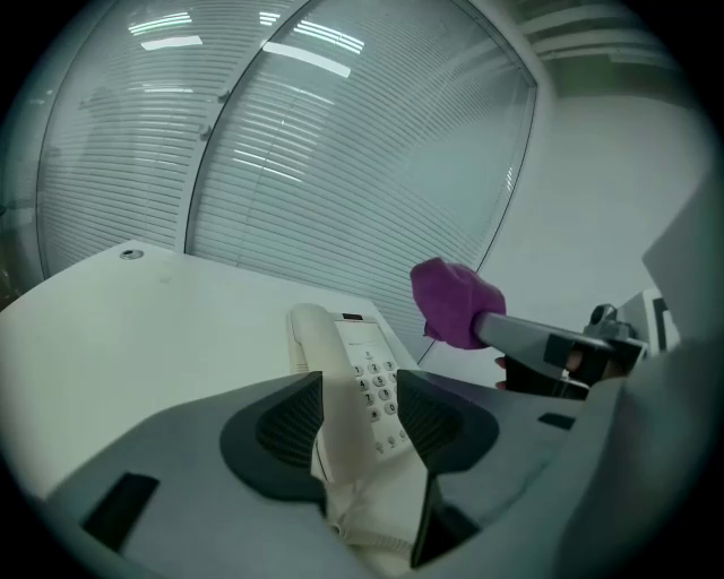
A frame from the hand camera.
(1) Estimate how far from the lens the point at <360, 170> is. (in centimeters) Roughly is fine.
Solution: 43 cm
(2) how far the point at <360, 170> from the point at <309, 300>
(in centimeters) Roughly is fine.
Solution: 39 cm
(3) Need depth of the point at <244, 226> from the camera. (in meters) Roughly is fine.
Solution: 0.41 m
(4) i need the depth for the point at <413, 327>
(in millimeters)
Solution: 769 mm
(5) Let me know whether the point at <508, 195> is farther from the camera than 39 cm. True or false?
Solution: true
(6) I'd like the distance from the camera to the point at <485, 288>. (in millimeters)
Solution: 134 mm
